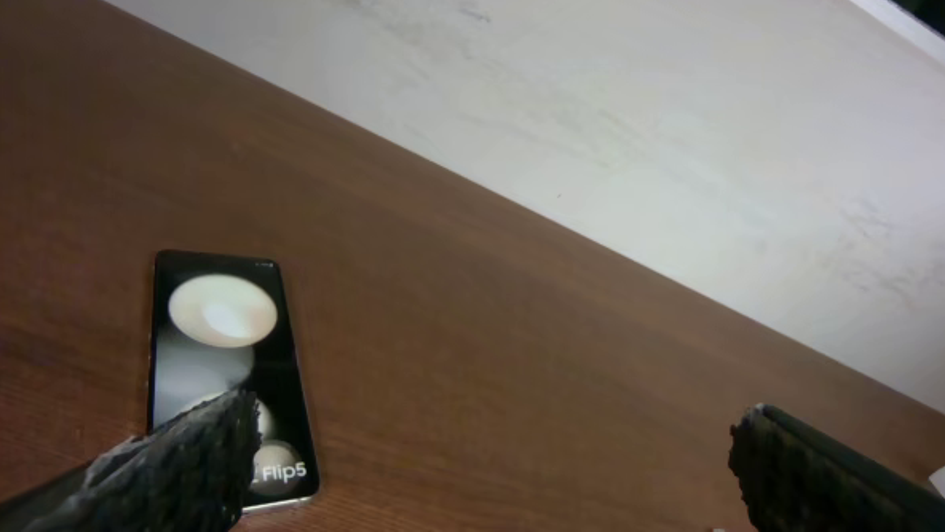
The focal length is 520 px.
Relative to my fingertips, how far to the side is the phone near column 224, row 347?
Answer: Left: 15.2 cm.
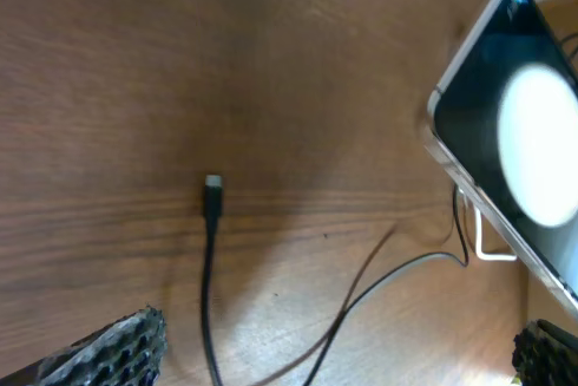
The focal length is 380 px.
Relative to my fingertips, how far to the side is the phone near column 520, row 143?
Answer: Right: 5.7 cm.
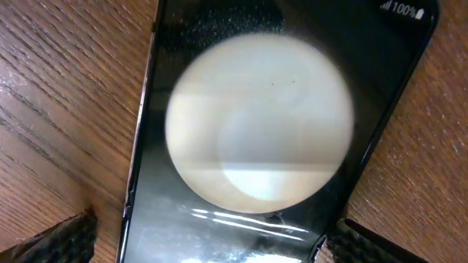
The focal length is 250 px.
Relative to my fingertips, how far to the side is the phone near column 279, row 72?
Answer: Right: 1.8 cm.
